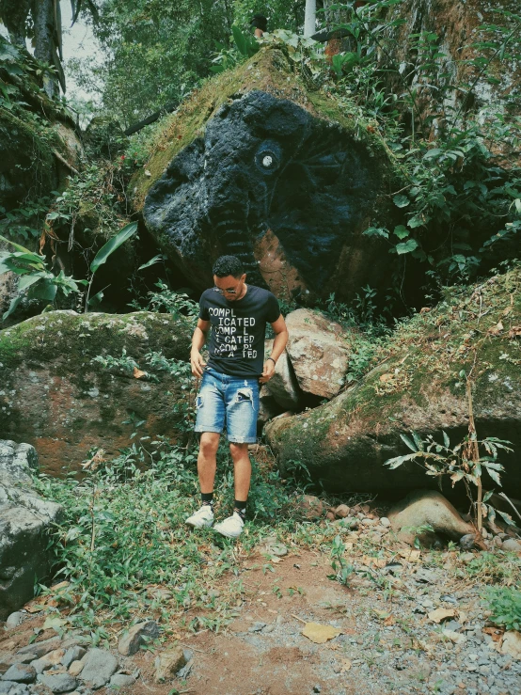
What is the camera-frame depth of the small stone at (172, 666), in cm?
219.1
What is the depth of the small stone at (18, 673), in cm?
209.0
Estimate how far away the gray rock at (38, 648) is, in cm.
226.4
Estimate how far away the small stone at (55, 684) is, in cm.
207.0
